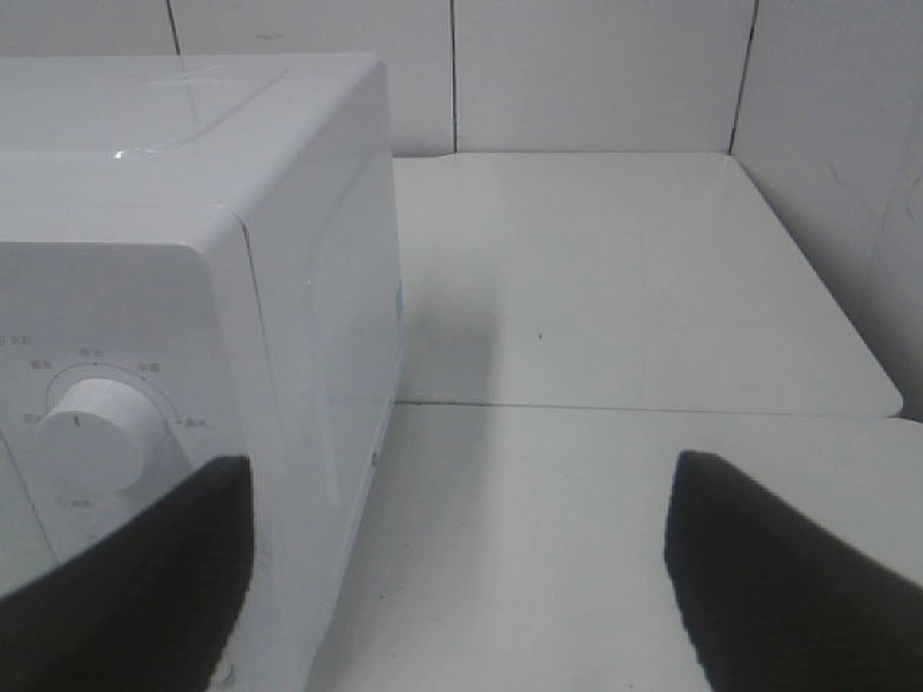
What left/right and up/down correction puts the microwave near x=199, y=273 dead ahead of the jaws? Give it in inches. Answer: 3.2 inches to the left and 0.2 inches up in the gripper's frame.
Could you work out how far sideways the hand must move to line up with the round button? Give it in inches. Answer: Something like 4.6 inches to the left.
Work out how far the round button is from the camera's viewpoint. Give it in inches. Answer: The depth is 9.5 inches.
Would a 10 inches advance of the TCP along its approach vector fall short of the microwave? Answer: nope
